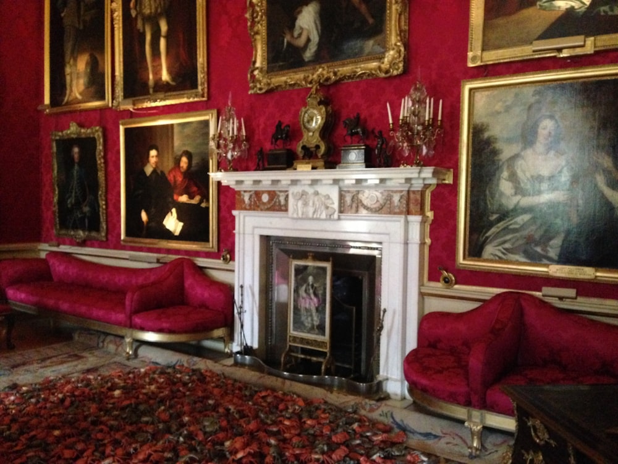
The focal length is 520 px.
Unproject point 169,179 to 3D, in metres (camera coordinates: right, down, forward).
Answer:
(-1.73, -0.64, 6.44)

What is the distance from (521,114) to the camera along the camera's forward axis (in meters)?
4.15

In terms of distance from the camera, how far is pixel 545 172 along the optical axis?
407cm

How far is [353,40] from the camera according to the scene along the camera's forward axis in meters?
4.92

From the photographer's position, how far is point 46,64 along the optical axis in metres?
7.72

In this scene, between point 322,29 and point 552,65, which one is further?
point 322,29

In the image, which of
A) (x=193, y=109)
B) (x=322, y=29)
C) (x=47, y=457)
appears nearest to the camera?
(x=47, y=457)

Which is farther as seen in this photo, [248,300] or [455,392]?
[248,300]

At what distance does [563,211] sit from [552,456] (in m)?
2.46

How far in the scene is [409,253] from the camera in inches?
180

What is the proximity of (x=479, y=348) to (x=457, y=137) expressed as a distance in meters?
1.87

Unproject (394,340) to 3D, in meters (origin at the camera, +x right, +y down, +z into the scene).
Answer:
(0.75, 0.96, 4.60)

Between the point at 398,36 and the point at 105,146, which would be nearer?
the point at 398,36

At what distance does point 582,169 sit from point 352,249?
2.03 metres

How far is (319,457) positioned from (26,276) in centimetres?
565

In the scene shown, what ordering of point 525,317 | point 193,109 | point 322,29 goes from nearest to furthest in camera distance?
point 525,317
point 322,29
point 193,109

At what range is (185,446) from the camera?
3383 mm

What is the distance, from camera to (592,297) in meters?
3.93

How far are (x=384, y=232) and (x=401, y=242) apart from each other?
0.64 ft

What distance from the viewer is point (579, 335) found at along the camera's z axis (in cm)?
373

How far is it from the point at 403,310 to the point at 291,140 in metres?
2.13

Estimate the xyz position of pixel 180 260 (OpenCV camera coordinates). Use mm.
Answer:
(-1531, 334, 6199)

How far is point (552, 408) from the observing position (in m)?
1.98
